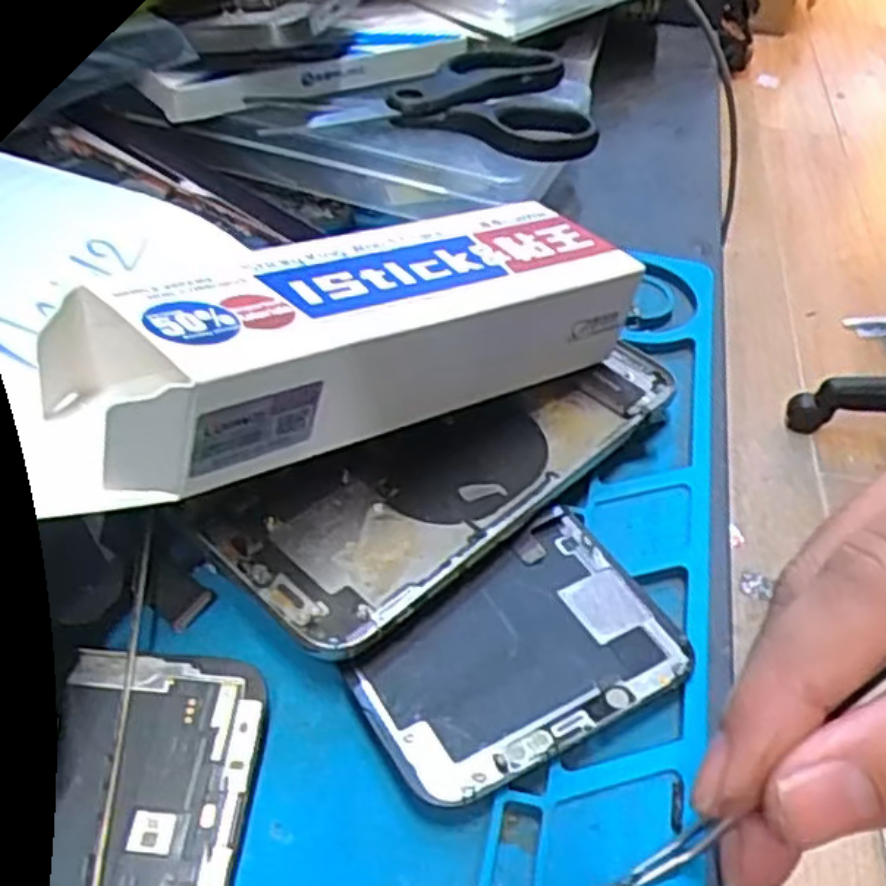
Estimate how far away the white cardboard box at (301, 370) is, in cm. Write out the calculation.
Edge pixels: (41, 412), (637, 286)
Actual size: about 14.6 cm
Size in the image = sqrt((637 - 41)^2 + (412 - 286)^2) = 609 px
Focal length: about 930 px
Depth = focal length * actual size / size in the image = 930 * 14.6 / 609 = 22.3 cm
